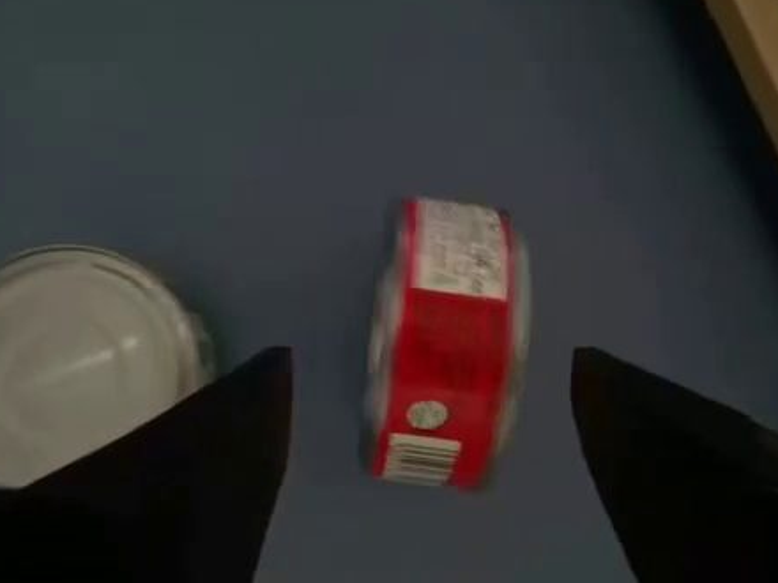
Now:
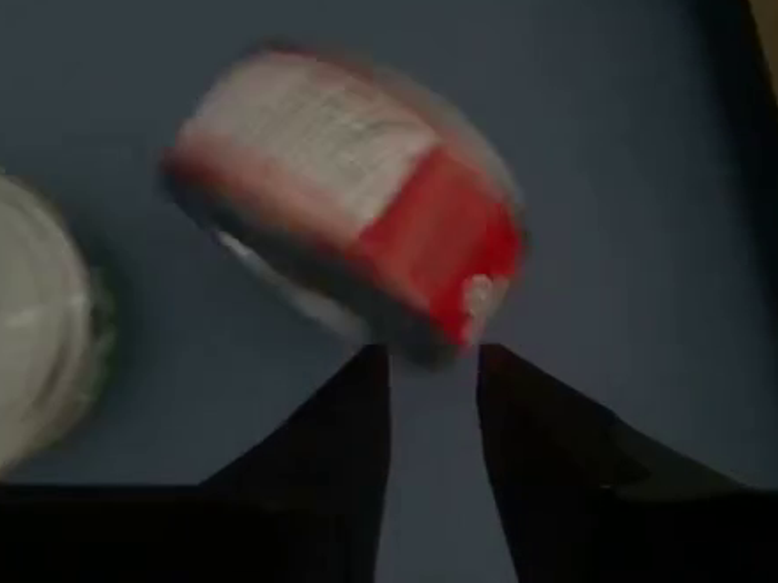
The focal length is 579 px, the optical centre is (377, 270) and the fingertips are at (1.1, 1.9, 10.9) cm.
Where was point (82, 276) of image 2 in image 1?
[187, 322]
